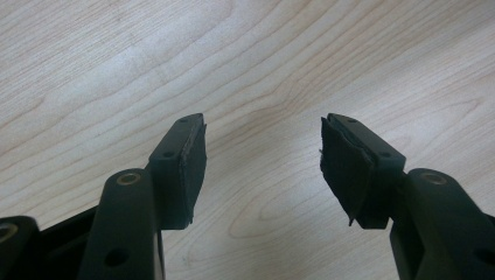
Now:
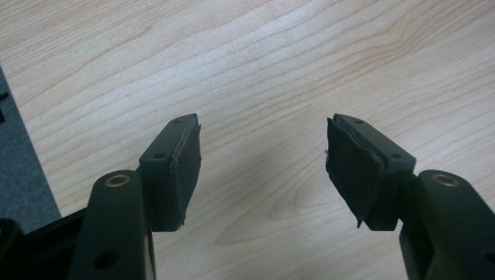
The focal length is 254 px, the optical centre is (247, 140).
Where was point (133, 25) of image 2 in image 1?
[27, 97]
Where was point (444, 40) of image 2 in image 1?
[328, 98]
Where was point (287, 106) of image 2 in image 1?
hidden
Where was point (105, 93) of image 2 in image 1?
[9, 167]
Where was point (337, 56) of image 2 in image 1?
[225, 120]
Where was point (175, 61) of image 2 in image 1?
[71, 132]
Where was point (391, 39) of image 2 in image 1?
[277, 100]
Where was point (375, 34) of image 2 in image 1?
[261, 95]
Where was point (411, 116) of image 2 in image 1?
[294, 175]
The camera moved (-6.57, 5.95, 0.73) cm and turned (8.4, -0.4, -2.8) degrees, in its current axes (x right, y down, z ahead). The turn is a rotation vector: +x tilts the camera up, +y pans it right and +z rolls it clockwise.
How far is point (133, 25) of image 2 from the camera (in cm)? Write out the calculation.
In image 1: (27, 97)
Lens distortion: small
With the camera's turn undone = (27, 97) rotated by (-8.4, 0.4, 2.8) degrees = (35, 124)
Parallax in y = 124 − 25 = 99 px
Pixels from centre = 124 − 140 = -16 px
Depth = (focal length × move down − pixels from centre × move ahead) / parallax = (254 × 5.95 − (-16) × 0.73) / 99 = (1511.3 − (-11.68)) / 99 = 1522.98 / 99 = 15.4 cm
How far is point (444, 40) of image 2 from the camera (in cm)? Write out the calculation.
In image 1: (328, 98)
Lens distortion: small
With the camera's turn undone = (328, 98) rotated by (-8.4, 0.4, 2.8) degrees = (330, 140)
Parallax in x = 330 − 444 = -114 px
Pixels from centre = 330 − 247 = 83 px
Depth = (focal length × move right − pixels from centre × move ahead) / parallax = (254 × (-6.57) − 83 × 0.73) / (-114) = (-1668.78 − 60.59) / (-114) = -1729.37 / (-114) = 15.2 cm
